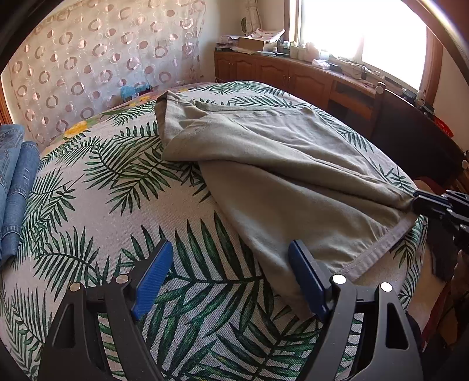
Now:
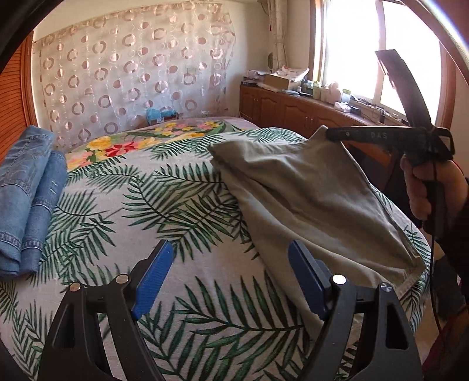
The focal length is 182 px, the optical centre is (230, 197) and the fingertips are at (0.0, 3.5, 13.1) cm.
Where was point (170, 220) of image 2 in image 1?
[123, 175]
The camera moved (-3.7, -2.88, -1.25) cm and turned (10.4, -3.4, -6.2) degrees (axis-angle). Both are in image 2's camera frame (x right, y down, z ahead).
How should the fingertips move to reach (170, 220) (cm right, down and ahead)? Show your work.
Match in image 1: (123, 175)
Lens distortion: too large to triangulate
Estimated depth ≈ 18.9 cm
Right of the camera ≈ -6.5 cm
Down from the camera ≈ 2.5 cm
From the fingertips = (right, down, depth) − fingertips = (-6.5, 2.5, 18.9) − (0.0, 3.5, 13.1) = (-6.5, -1.0, 5.8) cm
Would closing now pinch that exact spot? no
